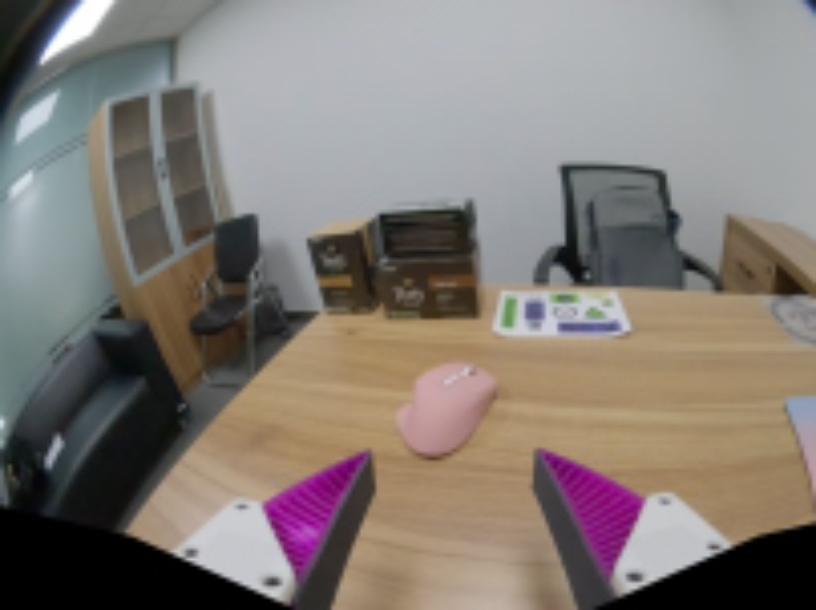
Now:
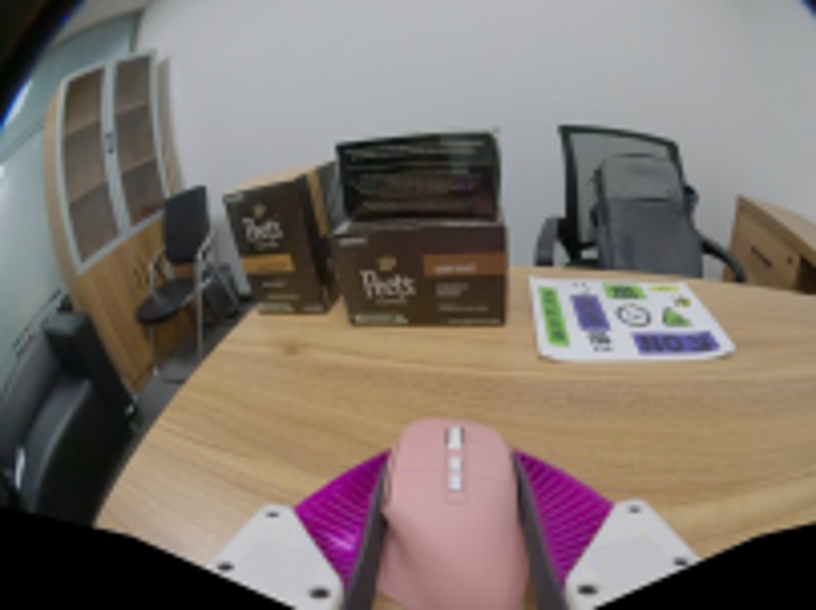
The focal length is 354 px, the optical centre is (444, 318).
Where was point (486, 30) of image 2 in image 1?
[499, 76]
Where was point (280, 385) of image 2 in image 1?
[345, 350]
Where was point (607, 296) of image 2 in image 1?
[551, 301]
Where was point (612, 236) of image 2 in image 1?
[601, 259]
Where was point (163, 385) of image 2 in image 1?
[211, 389]
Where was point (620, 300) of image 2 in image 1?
[559, 303]
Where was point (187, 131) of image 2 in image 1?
[235, 162]
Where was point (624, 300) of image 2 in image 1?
[562, 303]
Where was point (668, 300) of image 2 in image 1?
[596, 302]
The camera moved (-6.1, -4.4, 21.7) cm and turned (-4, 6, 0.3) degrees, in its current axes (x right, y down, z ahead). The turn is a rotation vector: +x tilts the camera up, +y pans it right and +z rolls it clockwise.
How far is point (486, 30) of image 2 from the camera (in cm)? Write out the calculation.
Match in image 1: (499, 76)
Lens distortion: too large to triangulate
Estimated depth ~ 105.7 cm
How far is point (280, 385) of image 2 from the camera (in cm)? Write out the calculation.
Match in image 1: (345, 350)
Lens distortion: too large to triangulate
Estimated depth ~ 27.2 cm
